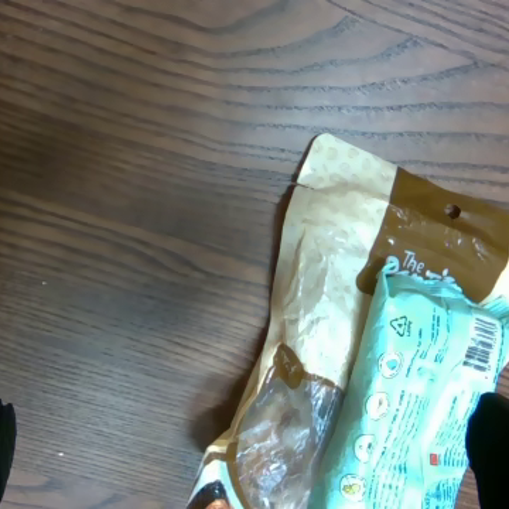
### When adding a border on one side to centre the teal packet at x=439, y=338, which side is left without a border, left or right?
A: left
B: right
A

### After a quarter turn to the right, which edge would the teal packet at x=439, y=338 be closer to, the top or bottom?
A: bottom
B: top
A

